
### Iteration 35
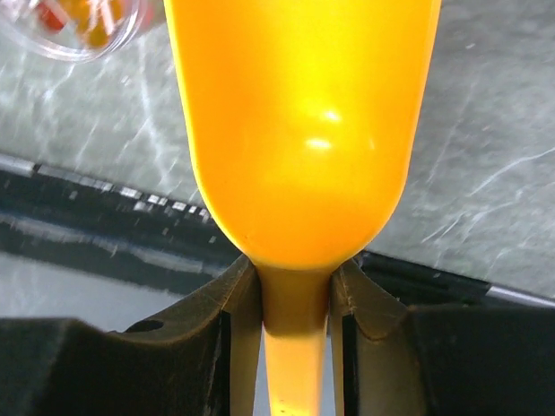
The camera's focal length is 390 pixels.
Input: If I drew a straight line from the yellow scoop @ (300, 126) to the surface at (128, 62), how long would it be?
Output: approx 0.198 m
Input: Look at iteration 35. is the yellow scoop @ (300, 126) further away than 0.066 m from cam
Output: Yep.
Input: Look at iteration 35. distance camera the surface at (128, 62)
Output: I'd estimate 0.257 m.

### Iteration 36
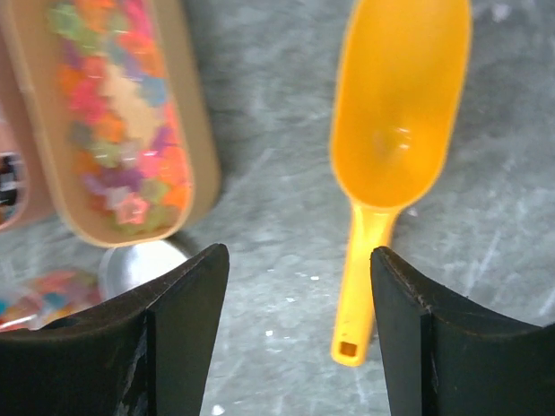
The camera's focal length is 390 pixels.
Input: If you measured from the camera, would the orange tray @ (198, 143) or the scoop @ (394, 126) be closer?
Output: The scoop is in front.
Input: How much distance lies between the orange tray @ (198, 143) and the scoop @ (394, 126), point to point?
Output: About 0.118 m.
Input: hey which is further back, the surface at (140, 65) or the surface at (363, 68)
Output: The surface at (140, 65) is further.
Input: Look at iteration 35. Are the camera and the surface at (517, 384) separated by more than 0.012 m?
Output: Yep.
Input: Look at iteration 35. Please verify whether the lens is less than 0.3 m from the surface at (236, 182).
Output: Yep.
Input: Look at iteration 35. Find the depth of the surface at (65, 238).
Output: Depth: 0.365 m.
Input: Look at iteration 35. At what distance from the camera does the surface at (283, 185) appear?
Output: I'd estimate 0.112 m.
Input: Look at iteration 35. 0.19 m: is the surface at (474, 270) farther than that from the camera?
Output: Yep.
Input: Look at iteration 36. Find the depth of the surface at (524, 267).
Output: It's 0.220 m away.
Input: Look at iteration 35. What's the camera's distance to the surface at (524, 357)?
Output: About 0.030 m from the camera.
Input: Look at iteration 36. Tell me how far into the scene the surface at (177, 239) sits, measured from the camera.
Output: Around 0.295 m.
